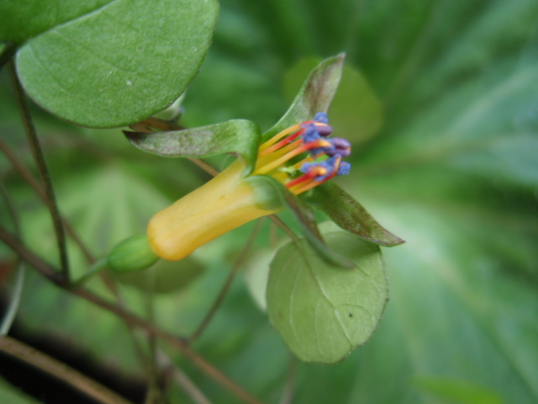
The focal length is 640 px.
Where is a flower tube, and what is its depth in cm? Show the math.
Position in the image: (243, 194)
Endpoints: (152, 246), (344, 140)
Apparent size = sqrt((344 - 152)^2 + (246 - 140)^2) = 219 px
Actual size: about 2.3 cm
Distance from the camera = focal length * actual size / apparent size = 640 * 2.3 / 219 = 6.7 cm
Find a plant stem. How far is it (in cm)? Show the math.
Position in the image: (43, 172)
Endpoints: (11, 61), (68, 283)
Apparent size = sqrt((68 - 11)^2 + (283 - 61)^2) = 229 px
Actual size: about 2.7 cm
Distance from the camera = focal length * actual size / apparent size = 640 * 2.7 / 229 = 7.5 cm
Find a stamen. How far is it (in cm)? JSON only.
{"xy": [292, 155], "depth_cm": 6.7}
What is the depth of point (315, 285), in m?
0.071
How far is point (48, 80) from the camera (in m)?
0.066
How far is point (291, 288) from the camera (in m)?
0.073
